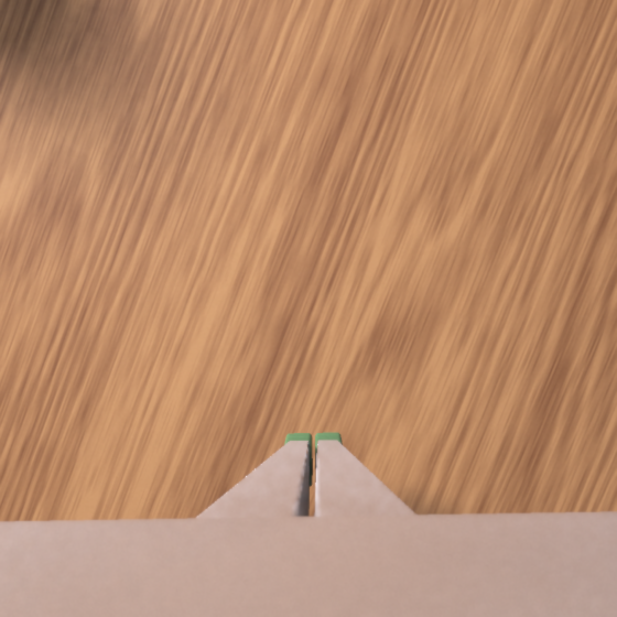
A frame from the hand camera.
If you stretched a string from the spot at column 19, row 212 straight to the spot at column 263, row 324, how long would it be in cm?
10.0 cm.
Can you tell how far the spot at column 132, row 309 is from the camera in cm?
18.9 cm.
What distance separates the spot at column 522, row 430 from the camera in cm?
18.4 cm.
Between the spot at column 53, row 155 and the spot at column 523, row 437, how far is it in cm?
20.0 cm.
The spot at column 263, row 324 closer than 8 cm to the lens? Return a boolean.
False
